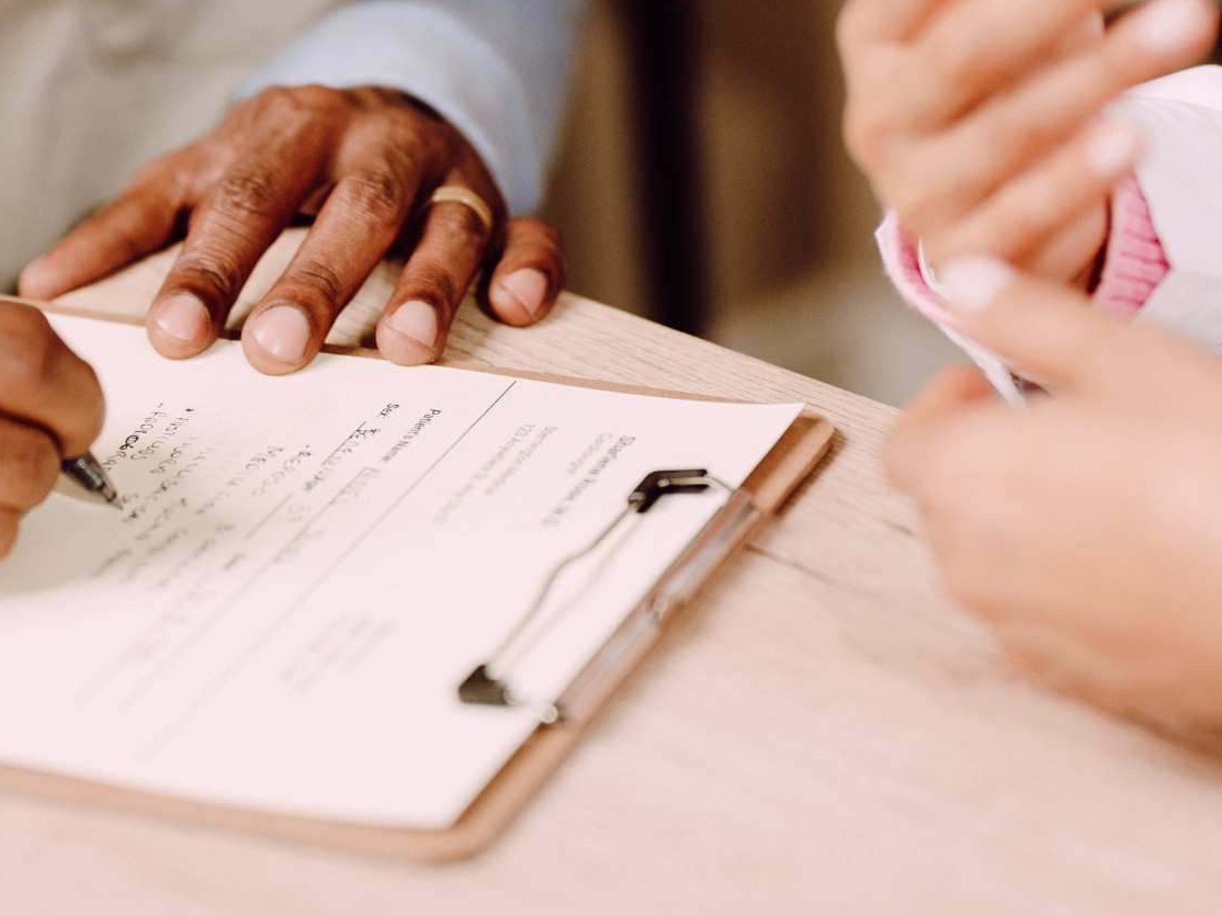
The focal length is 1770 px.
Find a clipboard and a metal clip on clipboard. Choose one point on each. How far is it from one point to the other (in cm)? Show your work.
Clipboard: pixel (328, 832), depth ≈ 32.1 cm
Metal clip on clipboard: pixel (644, 612), depth ≈ 35.6 cm
Gap in the image plane ≈ 6.9 cm
Depth gap = 35.6 − 32.1 = 3.5 cm
Distance = √(gap in the image plane² + depth gap²) = √(6.9² + 3.5²) = 7.7 cm
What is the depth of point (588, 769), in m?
0.333
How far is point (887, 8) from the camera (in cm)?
34.3
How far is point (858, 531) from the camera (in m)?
0.386
